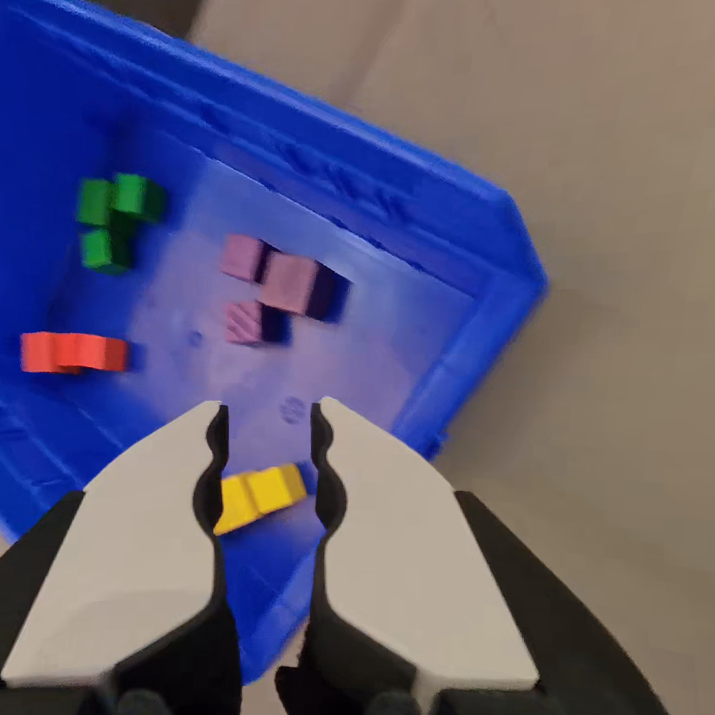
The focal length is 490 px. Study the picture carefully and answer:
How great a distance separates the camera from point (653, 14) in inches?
9.25

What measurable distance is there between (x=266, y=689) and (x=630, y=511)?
0.211m

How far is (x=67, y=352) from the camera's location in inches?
11.44

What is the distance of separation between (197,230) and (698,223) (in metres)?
0.233

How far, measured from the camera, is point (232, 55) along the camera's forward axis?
297 mm

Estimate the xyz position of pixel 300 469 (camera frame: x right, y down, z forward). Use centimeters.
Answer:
(-3.3, 6.3, 25.8)

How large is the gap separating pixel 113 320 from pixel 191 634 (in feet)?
0.966

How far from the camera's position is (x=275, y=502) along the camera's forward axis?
0.239m

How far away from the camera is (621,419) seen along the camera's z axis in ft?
0.720

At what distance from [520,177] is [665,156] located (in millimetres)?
49

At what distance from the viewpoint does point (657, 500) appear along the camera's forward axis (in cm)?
21.2

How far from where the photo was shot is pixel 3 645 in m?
0.051

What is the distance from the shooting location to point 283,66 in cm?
28.5

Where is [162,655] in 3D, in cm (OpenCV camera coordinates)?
(-2.6, 4.0, 5.6)

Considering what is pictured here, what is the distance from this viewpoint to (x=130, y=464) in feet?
0.297

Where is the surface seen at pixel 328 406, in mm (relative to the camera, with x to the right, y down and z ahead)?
(-8, 13, 121)
